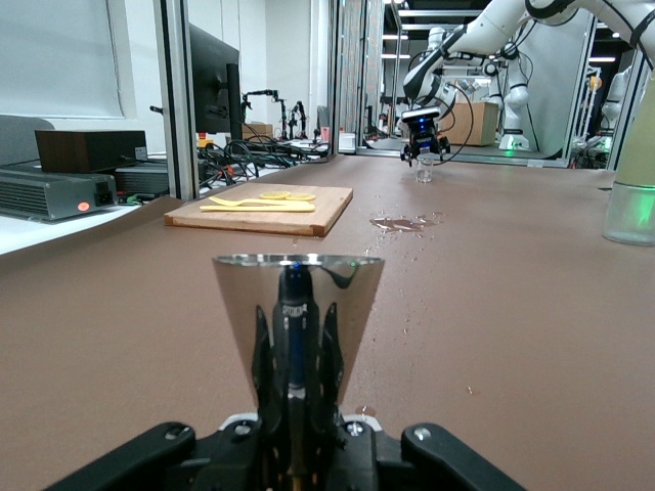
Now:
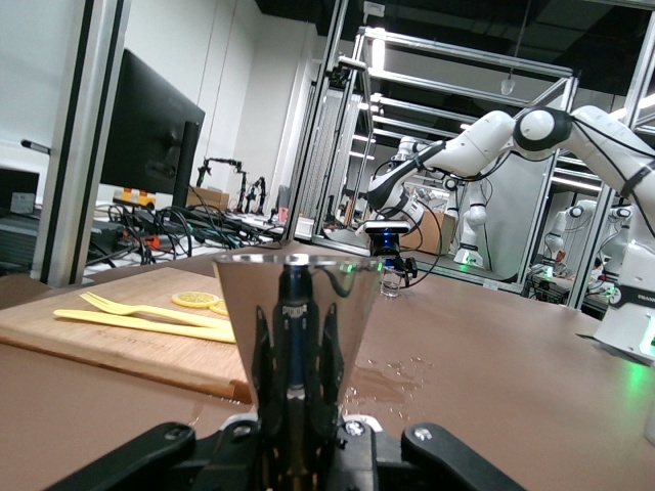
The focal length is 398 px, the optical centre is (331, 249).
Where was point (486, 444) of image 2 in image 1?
[473, 243]
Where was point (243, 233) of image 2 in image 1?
[293, 155]
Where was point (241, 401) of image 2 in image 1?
[319, 236]
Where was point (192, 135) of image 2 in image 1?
[234, 75]
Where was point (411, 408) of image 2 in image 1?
[426, 233]
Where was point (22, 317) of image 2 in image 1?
[184, 212]
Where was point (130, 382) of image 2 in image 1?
[254, 234]
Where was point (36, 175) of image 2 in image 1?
[142, 132]
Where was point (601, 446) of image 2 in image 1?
[560, 240]
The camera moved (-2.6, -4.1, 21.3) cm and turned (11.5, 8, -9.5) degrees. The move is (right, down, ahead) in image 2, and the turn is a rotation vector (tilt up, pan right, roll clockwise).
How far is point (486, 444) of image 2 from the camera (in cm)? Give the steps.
Same point in image 1: (473, 243)
Lens distortion: small
Corrected for the turn = (473, 243) rotated by (-11.5, -8, 9.5) degrees = (408, 341)
Parallax in y = 341 - 444 = -103 px
Pixels from centre = 341 - 249 = 92 px
Depth = (focal length * move down - pixels from centre * move ahead) / parallax = (398 * (-4.1) - 92 * 21.3) / (-103) = (-1631.8 - 1959.6) / (-103) = -3591.4 / (-103) = 34.9 cm
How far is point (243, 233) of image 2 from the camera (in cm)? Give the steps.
Same point in image 1: (293, 155)
Lens distortion: small
Corrected for the turn = (293, 155) rotated by (-11.5, -8, 9.5) degrees = (247, 226)
Parallax in y = 226 - 233 = -7 px, too small to triangulate
Depth ≈ 144.8 cm
